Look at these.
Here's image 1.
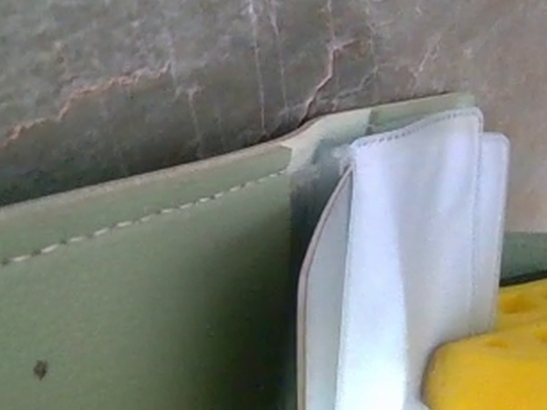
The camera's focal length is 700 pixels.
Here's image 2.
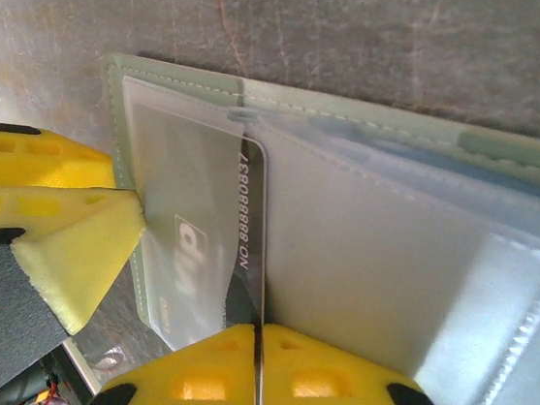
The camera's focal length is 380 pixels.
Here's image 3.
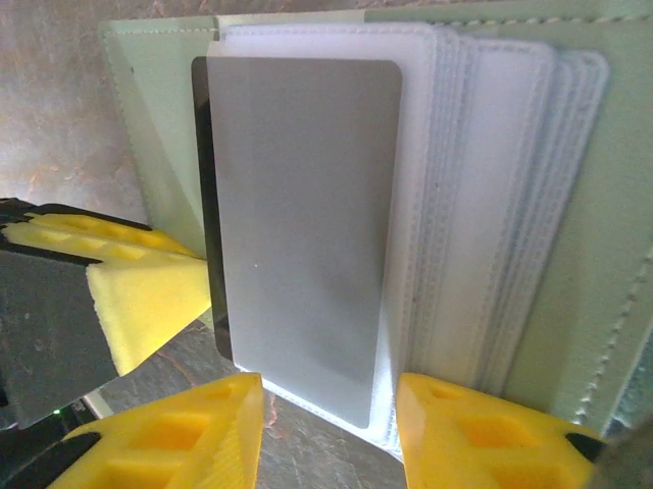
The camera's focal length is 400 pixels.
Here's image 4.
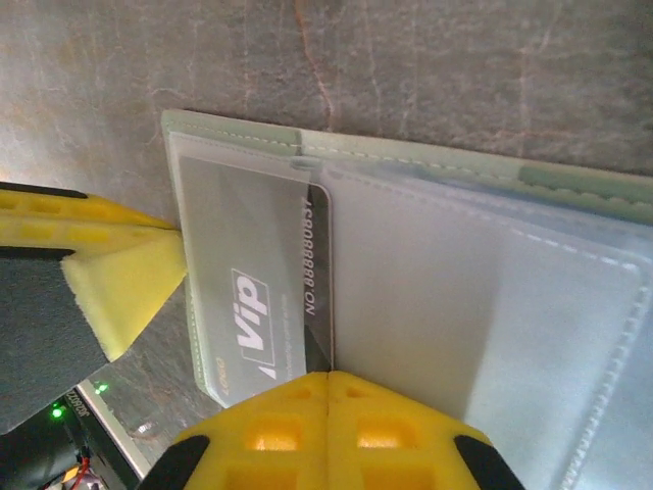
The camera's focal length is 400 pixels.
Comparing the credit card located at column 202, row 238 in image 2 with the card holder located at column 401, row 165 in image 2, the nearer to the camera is the card holder.
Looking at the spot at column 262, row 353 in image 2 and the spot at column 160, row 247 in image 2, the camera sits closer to the spot at column 262, row 353 in image 2.
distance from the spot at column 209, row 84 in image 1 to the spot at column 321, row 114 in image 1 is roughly 3.1 cm
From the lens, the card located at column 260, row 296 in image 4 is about 10.8 cm away.
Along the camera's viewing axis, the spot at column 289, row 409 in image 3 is 13.8 cm out.
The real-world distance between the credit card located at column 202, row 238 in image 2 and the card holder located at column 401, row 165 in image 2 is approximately 6.5 cm.
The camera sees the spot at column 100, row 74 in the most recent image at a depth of 14.1 cm.
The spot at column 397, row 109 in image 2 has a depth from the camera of 6.2 cm.
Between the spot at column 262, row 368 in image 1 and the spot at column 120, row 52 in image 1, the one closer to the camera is the spot at column 120, row 52 in image 1.
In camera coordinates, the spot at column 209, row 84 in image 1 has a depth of 9.2 cm.
